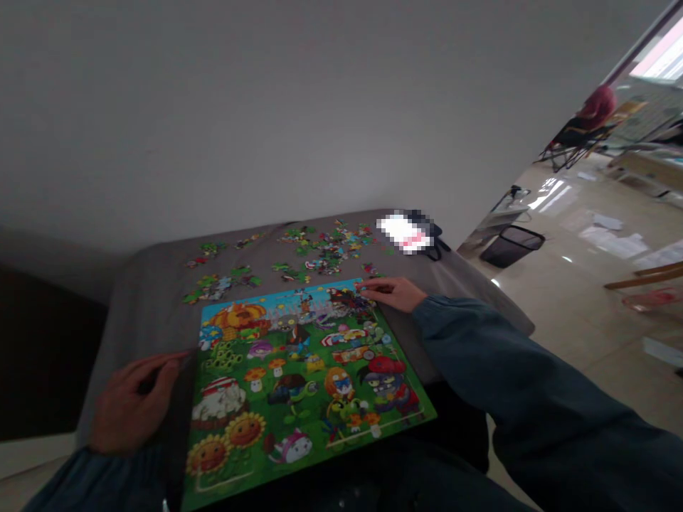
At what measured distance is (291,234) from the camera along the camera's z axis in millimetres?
574

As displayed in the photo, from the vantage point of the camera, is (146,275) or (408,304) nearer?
(408,304)

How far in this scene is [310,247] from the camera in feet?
1.778

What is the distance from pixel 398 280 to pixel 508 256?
1.380m

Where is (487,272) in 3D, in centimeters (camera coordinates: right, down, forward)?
(97.9, 14.3, 147.9)

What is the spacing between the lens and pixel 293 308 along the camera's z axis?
1.377 feet

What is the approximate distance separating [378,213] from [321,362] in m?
0.487

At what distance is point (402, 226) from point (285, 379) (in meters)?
0.507

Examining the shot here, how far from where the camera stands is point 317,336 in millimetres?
381

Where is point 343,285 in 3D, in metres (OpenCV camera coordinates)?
(0.006, 0.079, 0.463)

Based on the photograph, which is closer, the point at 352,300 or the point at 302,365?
the point at 302,365

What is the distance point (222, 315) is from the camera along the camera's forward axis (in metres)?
0.405

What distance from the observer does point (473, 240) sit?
80.92 inches

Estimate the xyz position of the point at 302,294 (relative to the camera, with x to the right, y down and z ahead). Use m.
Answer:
(-0.074, 0.099, 0.444)

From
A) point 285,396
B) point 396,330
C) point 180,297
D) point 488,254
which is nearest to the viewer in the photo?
point 285,396

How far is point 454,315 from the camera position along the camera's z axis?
326 millimetres

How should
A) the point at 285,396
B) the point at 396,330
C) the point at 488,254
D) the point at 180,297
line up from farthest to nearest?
1. the point at 488,254
2. the point at 180,297
3. the point at 396,330
4. the point at 285,396

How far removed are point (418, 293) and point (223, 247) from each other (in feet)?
1.429

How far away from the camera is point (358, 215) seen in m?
0.630

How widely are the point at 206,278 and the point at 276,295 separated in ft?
0.494

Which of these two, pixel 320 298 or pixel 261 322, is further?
pixel 320 298

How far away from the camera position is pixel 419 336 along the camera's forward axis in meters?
0.369

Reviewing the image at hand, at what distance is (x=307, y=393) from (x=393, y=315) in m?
0.202
